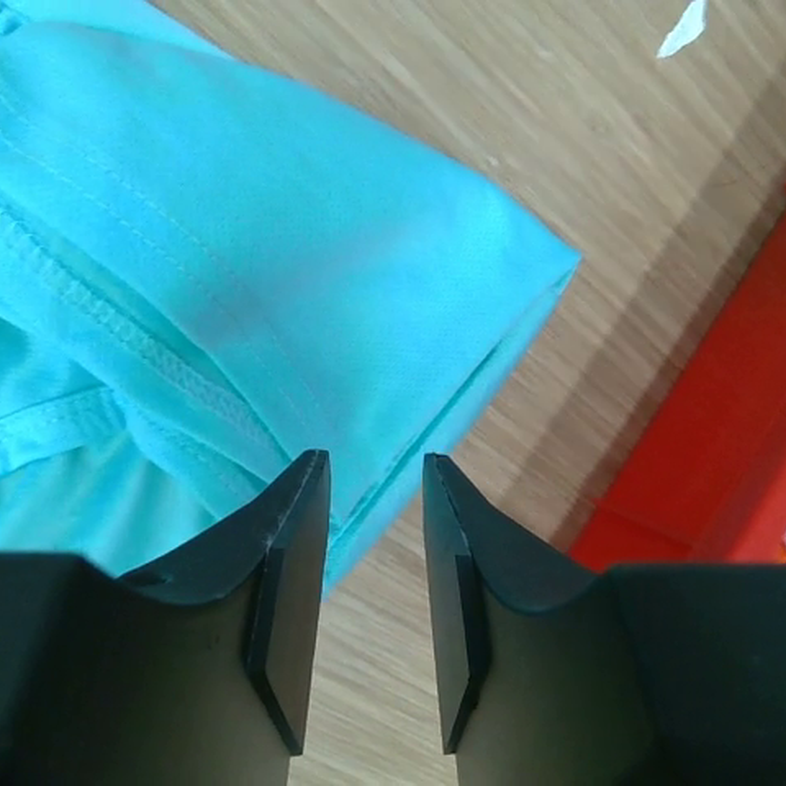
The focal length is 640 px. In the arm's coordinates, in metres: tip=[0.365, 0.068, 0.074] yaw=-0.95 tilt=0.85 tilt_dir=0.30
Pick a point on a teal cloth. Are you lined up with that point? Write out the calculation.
Teal cloth: pixel (158, 271)
Where the gripper would land if lowered vertically: (327, 443)
Error right in the picture: about -0.046 m
Error up in the picture: about 0.045 m
Picture right, in the arm's axes = (cos(yaw), sin(yaw)) = (cos(-0.95), sin(-0.95)) = (0.582, -0.813)
Picture up, in the arm's axes = (-sin(yaw), cos(yaw)) = (0.813, 0.582)
Move = error right * picture right + error up * picture up = -0.046 * (0.582, -0.813) + 0.045 * (0.813, 0.582) = (0.010, 0.064) m
Goal = tip + move = (0.365, 0.068) + (0.010, 0.064) = (0.375, 0.132) m
Length of the move = sqrt(0.010^2 + 0.064^2) = 0.065 m
Lined up (within 0.02 m)? 0.065 >= 0.02, so no
